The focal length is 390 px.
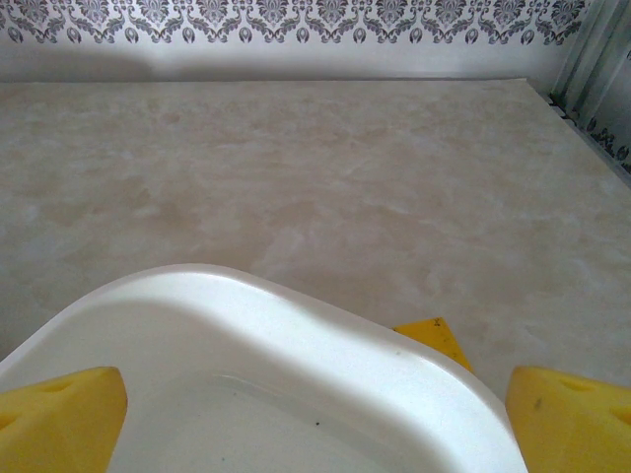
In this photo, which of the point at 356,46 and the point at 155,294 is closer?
the point at 155,294

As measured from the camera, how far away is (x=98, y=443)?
83 millimetres

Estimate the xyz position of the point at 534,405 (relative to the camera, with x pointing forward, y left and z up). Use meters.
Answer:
(0.084, -0.048, -0.036)

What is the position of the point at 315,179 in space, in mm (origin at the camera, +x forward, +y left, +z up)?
(295, 0, 46)

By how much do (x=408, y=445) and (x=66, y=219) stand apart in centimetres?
25.3

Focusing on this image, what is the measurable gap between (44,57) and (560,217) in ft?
1.69

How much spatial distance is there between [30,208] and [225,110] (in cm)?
18.3

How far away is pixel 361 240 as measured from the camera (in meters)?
0.25

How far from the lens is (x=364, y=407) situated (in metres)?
0.17

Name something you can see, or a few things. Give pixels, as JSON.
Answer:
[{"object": "white tub", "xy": [296, 315]}]

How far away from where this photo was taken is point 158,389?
180 millimetres

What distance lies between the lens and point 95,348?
13.4 centimetres

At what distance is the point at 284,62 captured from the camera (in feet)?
1.38

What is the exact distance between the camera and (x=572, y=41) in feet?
1.35

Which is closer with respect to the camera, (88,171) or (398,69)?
(88,171)

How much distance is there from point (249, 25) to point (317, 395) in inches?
14.65

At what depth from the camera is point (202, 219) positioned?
0.26m
